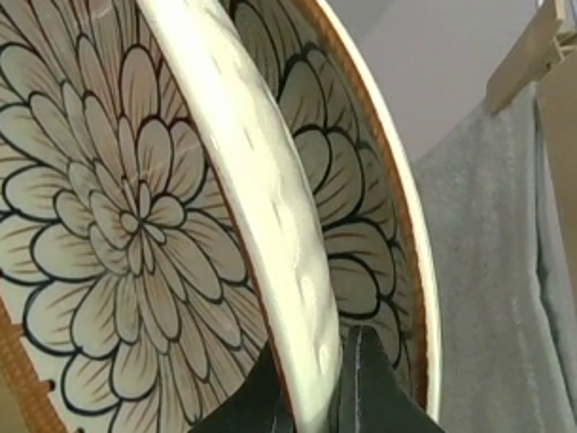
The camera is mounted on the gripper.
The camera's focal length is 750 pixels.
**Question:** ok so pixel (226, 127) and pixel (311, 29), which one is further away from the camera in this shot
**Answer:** pixel (311, 29)

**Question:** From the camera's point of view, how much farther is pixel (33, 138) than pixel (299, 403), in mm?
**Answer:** 141 millimetres

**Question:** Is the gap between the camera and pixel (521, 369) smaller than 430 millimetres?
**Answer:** yes

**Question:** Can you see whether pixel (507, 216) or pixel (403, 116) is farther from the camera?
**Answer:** pixel (403, 116)

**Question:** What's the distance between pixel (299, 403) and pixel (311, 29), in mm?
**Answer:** 81 millimetres

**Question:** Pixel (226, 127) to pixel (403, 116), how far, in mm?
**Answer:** 611 millimetres

